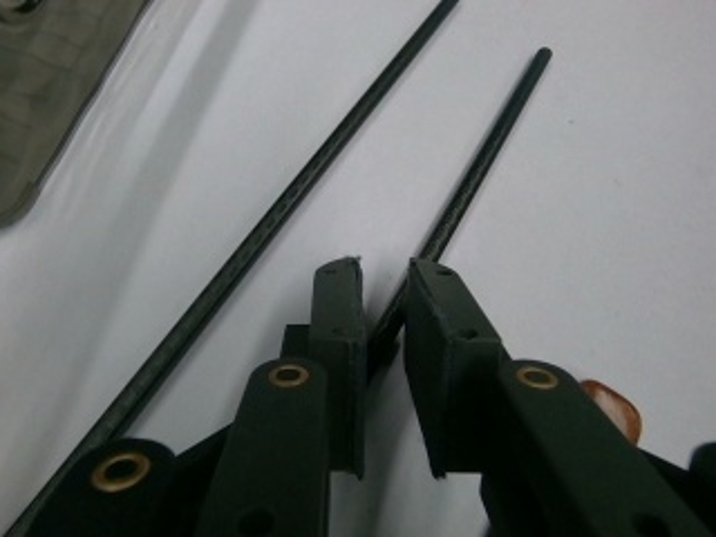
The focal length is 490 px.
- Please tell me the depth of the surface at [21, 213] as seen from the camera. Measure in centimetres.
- 12 cm
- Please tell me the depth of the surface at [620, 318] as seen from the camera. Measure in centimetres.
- 12 cm
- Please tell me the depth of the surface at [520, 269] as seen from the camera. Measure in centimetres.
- 12 cm
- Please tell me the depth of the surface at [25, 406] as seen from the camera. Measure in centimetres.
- 10 cm
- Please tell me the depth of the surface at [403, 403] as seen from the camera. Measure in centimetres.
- 11 cm
